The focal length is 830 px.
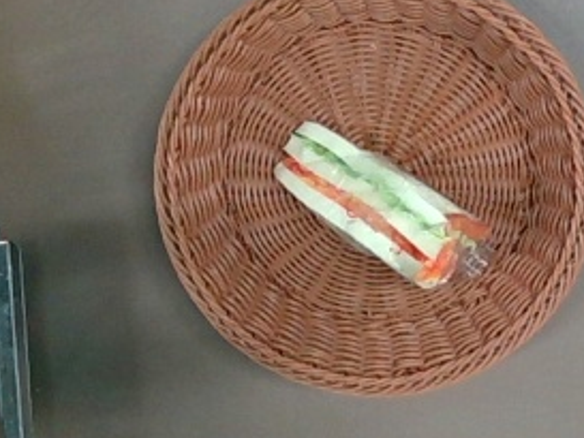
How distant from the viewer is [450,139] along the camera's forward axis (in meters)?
0.570

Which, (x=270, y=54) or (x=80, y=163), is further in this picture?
(x=80, y=163)

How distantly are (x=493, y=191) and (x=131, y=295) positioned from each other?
0.282 m

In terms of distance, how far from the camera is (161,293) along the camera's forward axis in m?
0.643

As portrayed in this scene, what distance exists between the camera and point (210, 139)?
0.582m

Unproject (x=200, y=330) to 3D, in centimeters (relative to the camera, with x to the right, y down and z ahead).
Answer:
(-6.8, 8.4, 64.6)

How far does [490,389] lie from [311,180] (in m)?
0.224

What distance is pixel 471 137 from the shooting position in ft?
1.861

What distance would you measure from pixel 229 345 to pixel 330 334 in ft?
0.285

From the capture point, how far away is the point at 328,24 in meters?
0.562

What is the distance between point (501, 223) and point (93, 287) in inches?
12.17

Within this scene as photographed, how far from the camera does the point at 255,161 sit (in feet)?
1.952

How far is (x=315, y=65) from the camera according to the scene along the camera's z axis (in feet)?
1.883

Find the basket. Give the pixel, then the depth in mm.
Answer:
(221, 251), 595 mm

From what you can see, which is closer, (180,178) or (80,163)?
(180,178)

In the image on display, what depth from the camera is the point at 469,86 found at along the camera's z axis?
1.835 ft

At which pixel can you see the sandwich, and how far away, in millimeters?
[379, 208], 505 millimeters

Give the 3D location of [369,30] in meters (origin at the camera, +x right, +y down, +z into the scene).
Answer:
(0.053, -0.129, 0.562)
